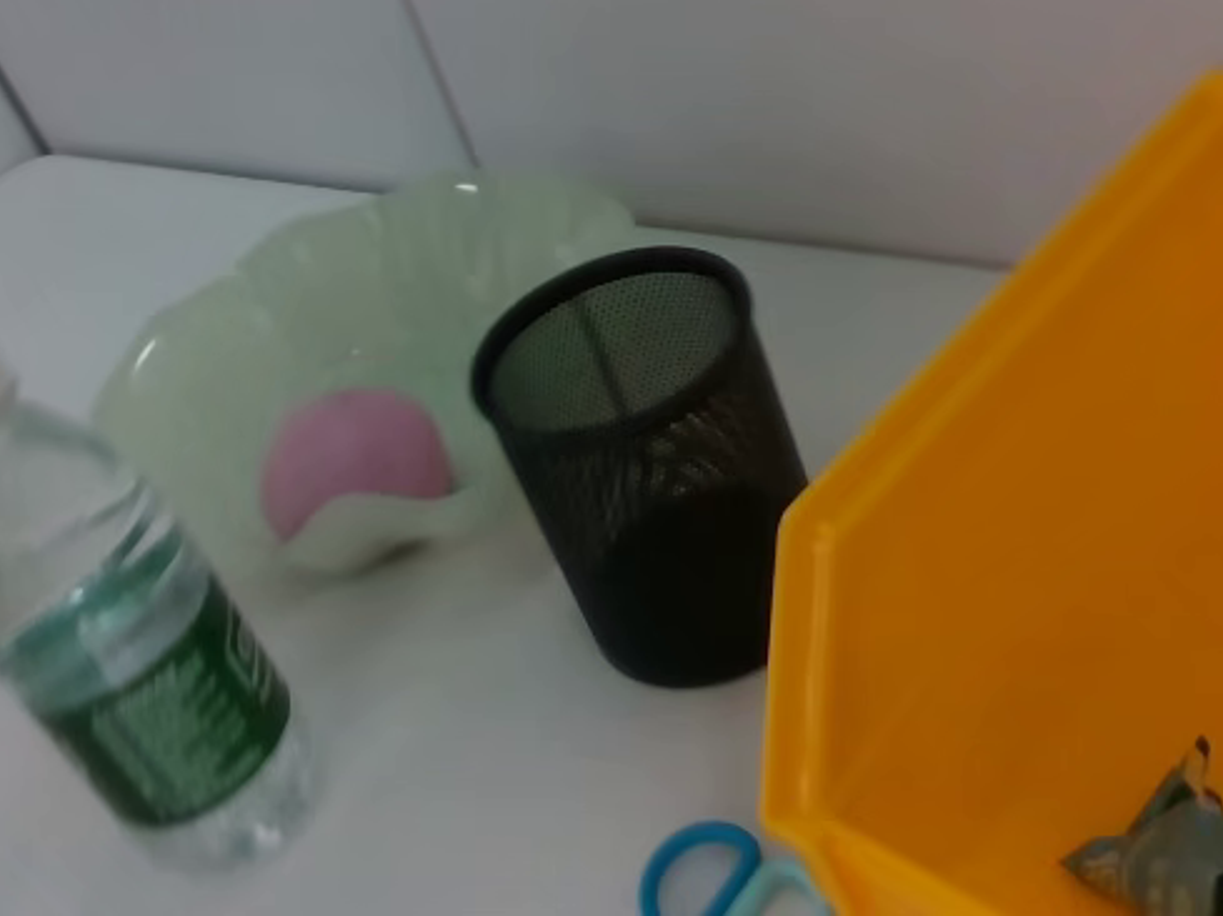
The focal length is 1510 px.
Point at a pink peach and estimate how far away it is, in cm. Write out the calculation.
Location: (356, 461)
Edge pixels: (262, 479), (438, 431)
Apparent span = sqrt((438 - 262)**2 + (479 - 431)**2) = 182 px
Actual span ~ 6.2 cm
Depth = focal length * actual span / apparent span = 1510 * 6.2 / 182 = 51.4 cm
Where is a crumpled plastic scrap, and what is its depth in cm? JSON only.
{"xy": [1174, 857], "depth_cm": 33.5}
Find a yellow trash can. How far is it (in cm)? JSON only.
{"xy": [1034, 541], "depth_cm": 37.1}
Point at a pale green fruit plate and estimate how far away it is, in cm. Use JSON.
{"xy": [211, 344], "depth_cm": 62.0}
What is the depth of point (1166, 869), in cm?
33.4
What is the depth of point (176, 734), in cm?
41.5
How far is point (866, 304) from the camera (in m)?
0.575
